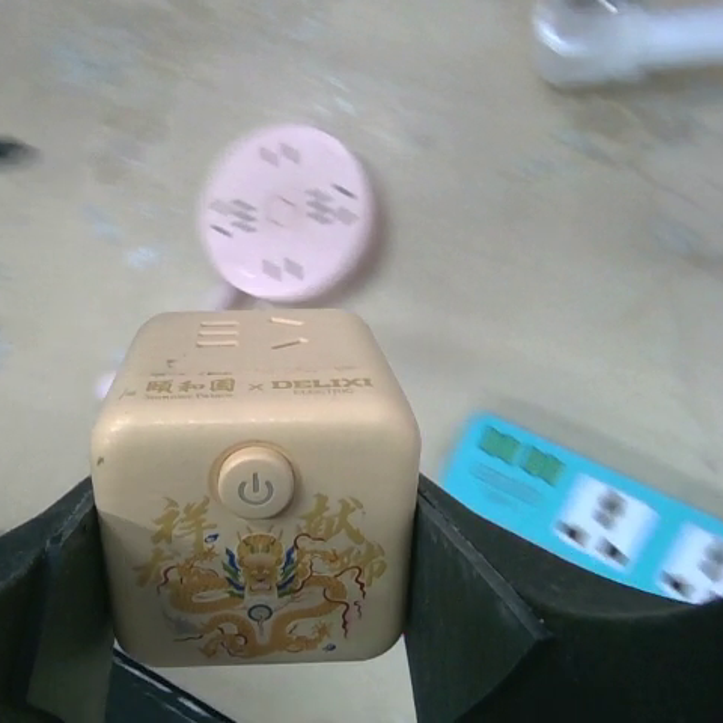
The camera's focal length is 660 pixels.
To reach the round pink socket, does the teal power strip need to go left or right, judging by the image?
left
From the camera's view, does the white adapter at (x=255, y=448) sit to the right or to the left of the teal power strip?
left
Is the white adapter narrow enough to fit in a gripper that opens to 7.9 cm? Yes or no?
yes
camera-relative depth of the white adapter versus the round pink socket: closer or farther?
closer
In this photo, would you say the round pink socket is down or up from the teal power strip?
up
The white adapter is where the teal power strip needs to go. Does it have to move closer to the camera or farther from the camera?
closer
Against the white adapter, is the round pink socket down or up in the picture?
up
